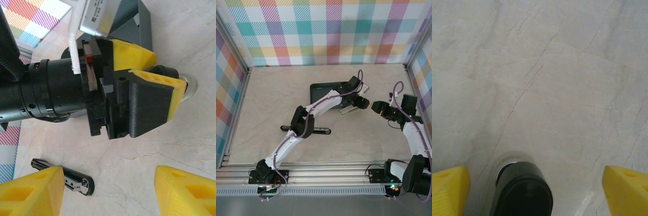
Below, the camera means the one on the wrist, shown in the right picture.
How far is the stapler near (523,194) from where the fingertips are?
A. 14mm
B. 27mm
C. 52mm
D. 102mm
A

